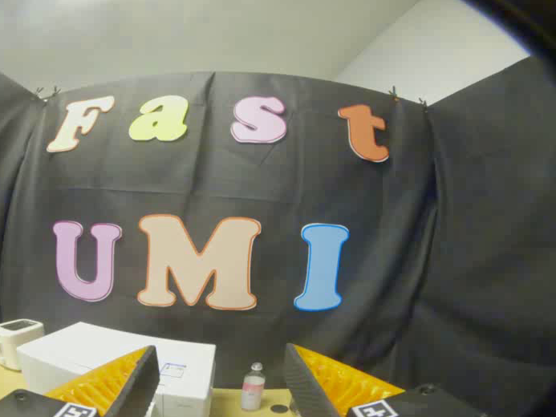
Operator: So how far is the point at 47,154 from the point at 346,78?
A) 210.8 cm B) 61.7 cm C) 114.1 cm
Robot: A) 210.8 cm
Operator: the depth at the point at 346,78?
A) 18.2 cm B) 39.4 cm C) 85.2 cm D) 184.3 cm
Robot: D) 184.3 cm
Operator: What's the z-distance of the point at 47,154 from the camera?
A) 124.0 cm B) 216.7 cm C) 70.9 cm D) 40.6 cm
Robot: C) 70.9 cm
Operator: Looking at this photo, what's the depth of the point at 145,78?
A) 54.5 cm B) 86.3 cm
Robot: B) 86.3 cm
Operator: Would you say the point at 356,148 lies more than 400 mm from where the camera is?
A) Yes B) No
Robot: A) Yes
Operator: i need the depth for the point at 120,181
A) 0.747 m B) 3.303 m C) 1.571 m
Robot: A) 0.747 m
